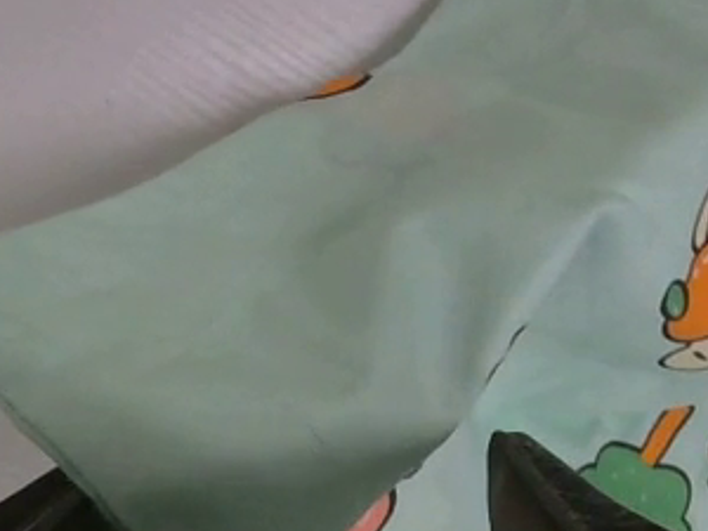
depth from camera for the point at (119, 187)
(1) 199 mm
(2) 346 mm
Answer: 1
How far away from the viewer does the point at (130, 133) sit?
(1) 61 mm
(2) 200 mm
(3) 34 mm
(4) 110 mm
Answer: 2
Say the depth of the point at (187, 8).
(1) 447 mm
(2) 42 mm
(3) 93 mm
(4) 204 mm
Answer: 4
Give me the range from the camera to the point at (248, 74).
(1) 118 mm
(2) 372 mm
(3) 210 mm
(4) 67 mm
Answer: 3
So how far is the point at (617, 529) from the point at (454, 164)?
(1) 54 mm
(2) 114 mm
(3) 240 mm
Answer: 2
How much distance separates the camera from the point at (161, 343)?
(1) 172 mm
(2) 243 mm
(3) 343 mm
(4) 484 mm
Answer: 1
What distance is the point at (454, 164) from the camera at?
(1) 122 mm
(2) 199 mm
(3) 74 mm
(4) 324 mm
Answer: 2
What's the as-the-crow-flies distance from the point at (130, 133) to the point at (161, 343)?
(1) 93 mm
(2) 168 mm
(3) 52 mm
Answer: 3
